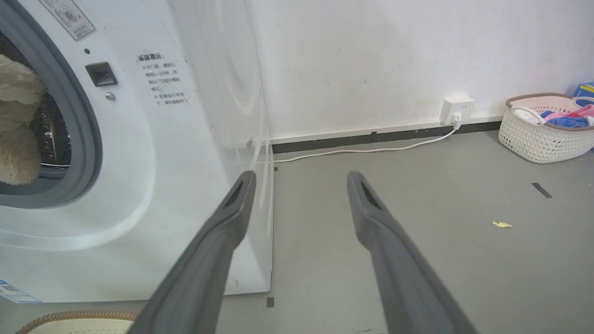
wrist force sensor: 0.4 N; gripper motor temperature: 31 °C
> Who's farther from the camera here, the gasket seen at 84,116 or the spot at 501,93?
The spot at 501,93
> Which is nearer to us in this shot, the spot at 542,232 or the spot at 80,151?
The spot at 80,151
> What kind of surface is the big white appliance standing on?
A plain grey floor
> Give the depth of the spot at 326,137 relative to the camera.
34.4 inches
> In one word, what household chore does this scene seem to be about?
Laundry
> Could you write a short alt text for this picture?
A robot gripper reaches toward the floor beside a white front-loading washing machine, with a basket by the wall.
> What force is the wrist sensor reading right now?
The wrist force sensor is reading 0.4 N.
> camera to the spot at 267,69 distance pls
28.8 inches
